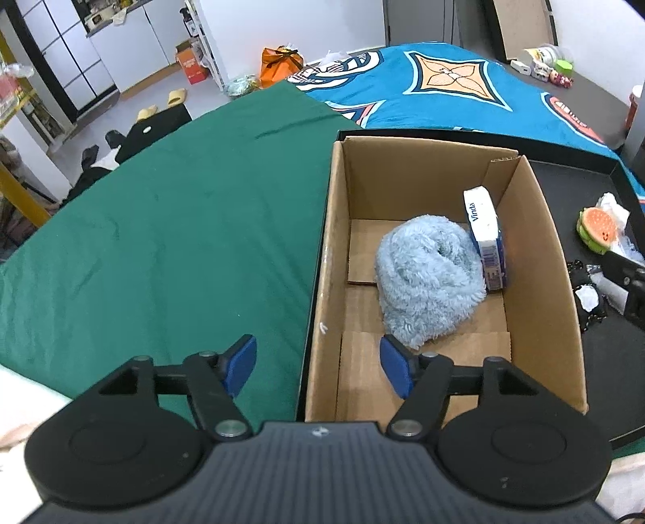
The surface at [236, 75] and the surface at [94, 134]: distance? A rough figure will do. Looks like 149 cm.
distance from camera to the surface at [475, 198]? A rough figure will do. It's roughly 20 cm from the lens.
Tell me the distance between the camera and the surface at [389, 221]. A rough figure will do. Roughly 28 cm from the viewpoint.
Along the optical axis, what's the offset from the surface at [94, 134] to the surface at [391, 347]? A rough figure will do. My estimate is -160 cm.
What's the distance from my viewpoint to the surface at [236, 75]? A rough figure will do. Approximately 121 cm.
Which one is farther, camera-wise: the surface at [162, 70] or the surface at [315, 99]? The surface at [162, 70], by depth.
